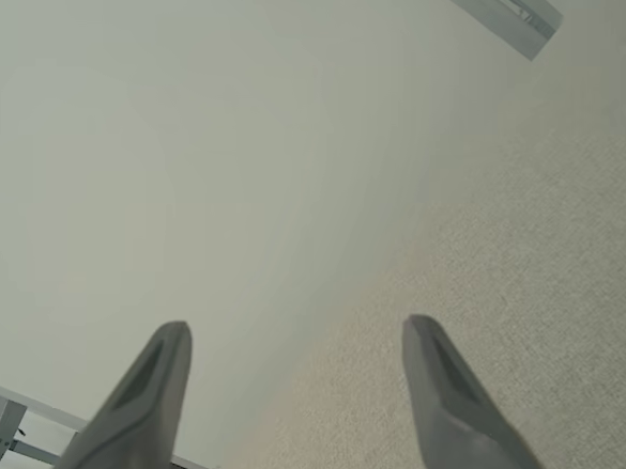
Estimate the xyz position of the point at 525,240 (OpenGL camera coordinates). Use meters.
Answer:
(0.125, -0.004, -0.318)

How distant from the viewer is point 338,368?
17.92 inches

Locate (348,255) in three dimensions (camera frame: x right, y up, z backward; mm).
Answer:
(57, -37, -873)

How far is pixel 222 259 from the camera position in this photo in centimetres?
87.2

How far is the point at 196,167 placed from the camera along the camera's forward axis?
31.67 inches

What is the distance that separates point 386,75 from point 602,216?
1.724ft

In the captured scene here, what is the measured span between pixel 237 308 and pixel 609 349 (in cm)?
73.8

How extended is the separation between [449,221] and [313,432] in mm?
205

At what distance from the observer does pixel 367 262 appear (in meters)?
0.88

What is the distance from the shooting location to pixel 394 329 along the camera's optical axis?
0.40 m

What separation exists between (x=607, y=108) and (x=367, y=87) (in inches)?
18.37

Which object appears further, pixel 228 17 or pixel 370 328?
pixel 228 17

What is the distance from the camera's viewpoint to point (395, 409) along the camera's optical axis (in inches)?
13.30

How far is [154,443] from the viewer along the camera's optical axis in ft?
0.26

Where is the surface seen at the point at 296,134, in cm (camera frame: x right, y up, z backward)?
(-2.5, 14.4, -78.7)

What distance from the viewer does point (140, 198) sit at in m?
0.82

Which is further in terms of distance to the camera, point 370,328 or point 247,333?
point 247,333

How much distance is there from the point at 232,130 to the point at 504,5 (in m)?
0.40

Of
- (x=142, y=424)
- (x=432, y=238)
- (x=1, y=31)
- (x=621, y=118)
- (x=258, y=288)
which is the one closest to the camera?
(x=142, y=424)

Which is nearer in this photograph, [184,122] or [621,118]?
[621,118]

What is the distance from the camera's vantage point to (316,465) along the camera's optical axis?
1.285 feet

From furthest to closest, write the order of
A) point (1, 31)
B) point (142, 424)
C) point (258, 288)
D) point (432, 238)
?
point (258, 288) → point (1, 31) → point (432, 238) → point (142, 424)

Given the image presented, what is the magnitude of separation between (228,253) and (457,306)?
0.57 metres
